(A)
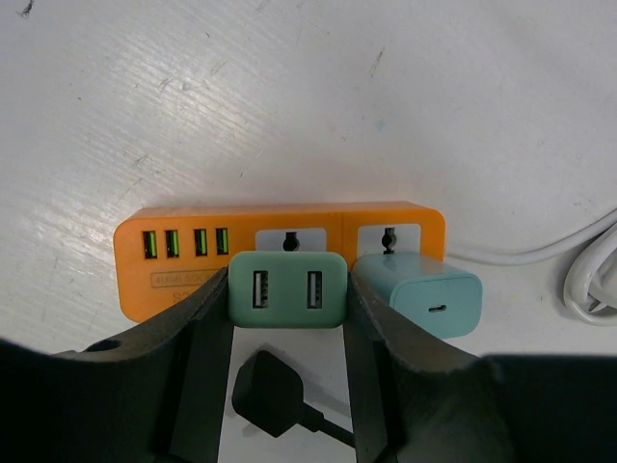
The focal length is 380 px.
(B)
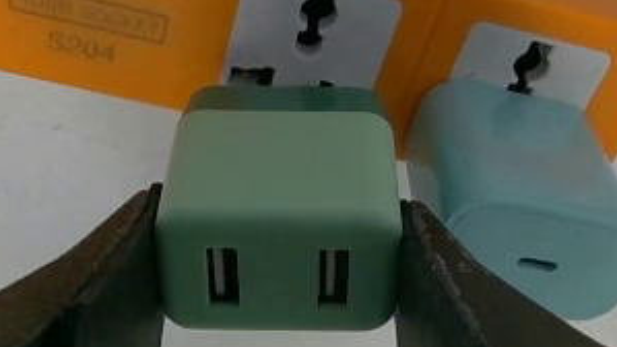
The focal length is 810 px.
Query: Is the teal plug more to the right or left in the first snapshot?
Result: Right.
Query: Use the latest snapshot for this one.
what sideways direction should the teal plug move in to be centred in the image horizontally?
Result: Left.
